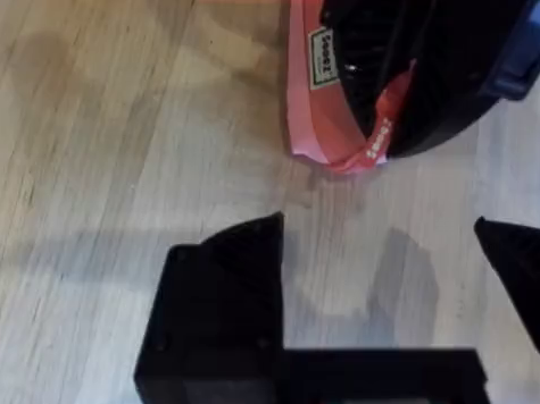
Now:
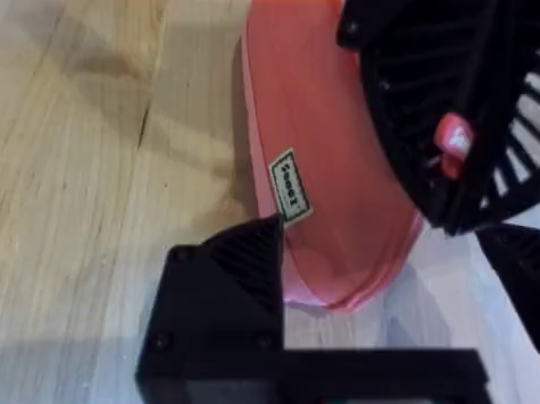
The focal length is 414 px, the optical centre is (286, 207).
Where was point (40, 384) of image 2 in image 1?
[100, 178]
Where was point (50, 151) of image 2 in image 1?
out of view
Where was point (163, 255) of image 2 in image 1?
[201, 101]
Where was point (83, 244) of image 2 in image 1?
[139, 80]
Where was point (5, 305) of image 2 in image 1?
[77, 117]
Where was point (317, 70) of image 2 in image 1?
out of view
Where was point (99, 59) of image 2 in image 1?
out of view
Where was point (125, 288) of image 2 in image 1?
[169, 122]
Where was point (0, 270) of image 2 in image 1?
[75, 89]
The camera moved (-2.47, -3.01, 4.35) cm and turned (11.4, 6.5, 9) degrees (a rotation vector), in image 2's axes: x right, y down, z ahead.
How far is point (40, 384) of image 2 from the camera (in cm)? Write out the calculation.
Match in image 1: (100, 178)
Lens distortion: small
With the camera's turn undone = (100, 178) rotated by (-11.4, -6.5, -9) degrees = (42, 297)
Disparity in y = 297 - 384 = -87 px
Pixels from centre = 297 - 207 = 90 px
Depth = (focal length * move down - pixels from centre * move ahead) / disparity = (414 * (-3.01) - 90 * 4.35) / (-87) = (-1246.14 - 391.5) / (-87) = -1637.64 / (-87) = 18.8 cm
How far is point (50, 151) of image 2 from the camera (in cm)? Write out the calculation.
Match in image 1: out of view, so can't triangulate
Depth by eye ≈ 23.4 cm
